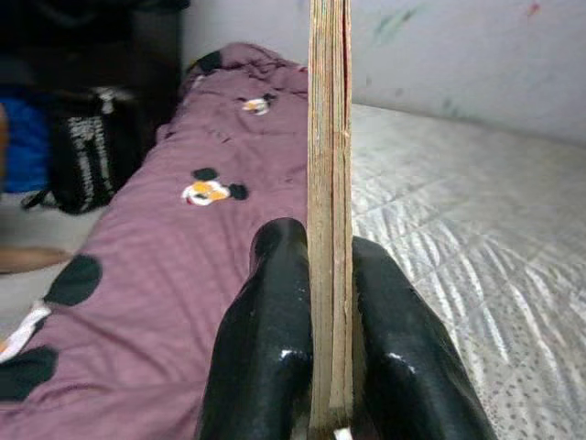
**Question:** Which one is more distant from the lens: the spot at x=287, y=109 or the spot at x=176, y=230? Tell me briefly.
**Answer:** The spot at x=287, y=109 is deeper.

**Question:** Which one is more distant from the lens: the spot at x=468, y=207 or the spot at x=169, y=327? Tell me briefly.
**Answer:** The spot at x=468, y=207 is deeper.

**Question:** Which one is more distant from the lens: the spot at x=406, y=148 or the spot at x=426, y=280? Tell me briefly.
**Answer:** The spot at x=406, y=148 is deeper.

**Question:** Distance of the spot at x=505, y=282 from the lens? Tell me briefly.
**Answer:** 0.684 m from the camera.

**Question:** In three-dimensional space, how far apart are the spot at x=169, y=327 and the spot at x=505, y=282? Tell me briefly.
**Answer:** Straight line: 0.589 m.

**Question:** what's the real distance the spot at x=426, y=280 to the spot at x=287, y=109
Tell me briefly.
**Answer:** About 0.667 m, straight-line.

